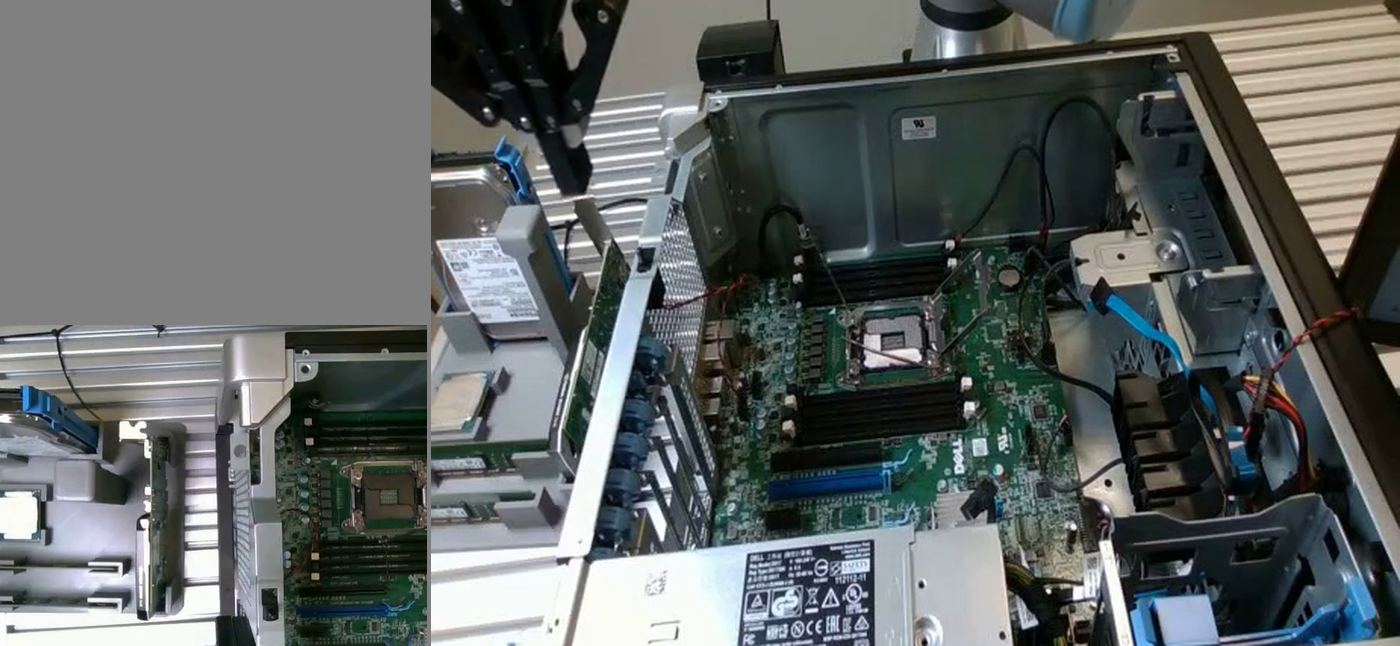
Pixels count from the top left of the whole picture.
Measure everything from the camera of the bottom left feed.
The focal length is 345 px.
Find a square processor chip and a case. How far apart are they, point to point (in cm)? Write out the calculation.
Square processor chip: at (18, 516), depth ≈ 35.5 cm
Case: at (245, 382), depth ≈ 21.5 cm
Difference in the image plane ≈ 23.8 cm
Depth difference = 35.5 − 21.5 = 14.0 cm
Distance = √(difference in the image plane² + depth difference²) = √(23.8² + 14.0²) = 27.6 cm
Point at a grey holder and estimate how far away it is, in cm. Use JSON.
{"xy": [68, 574], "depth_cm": 36.6}
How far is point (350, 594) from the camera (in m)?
0.35
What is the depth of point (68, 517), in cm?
36.9
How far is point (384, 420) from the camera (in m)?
0.36
